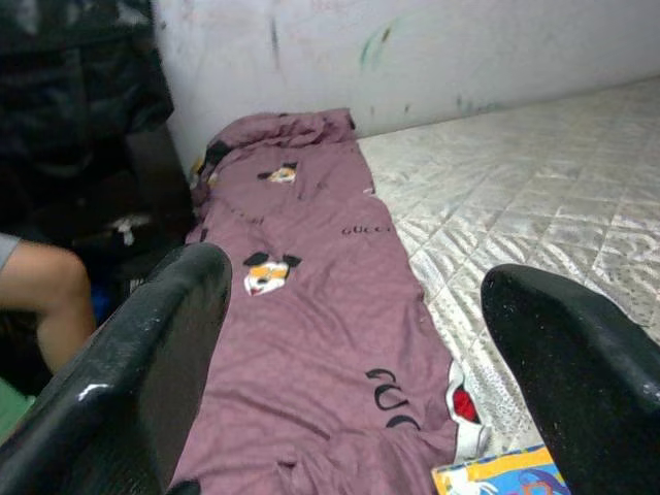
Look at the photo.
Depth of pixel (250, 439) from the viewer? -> 0.498 m
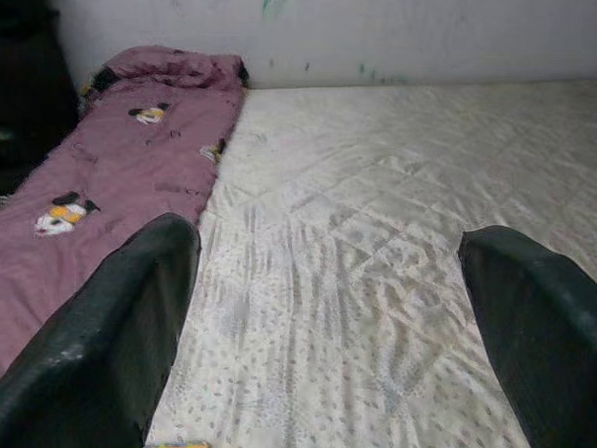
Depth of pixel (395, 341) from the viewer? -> 0.553 m
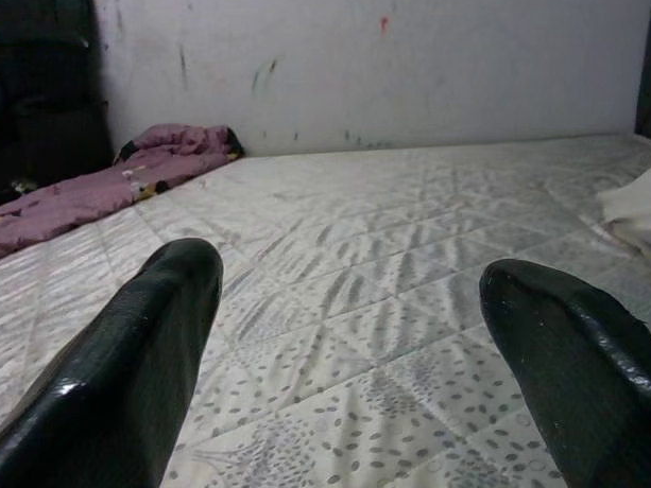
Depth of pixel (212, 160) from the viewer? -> 1.412 m
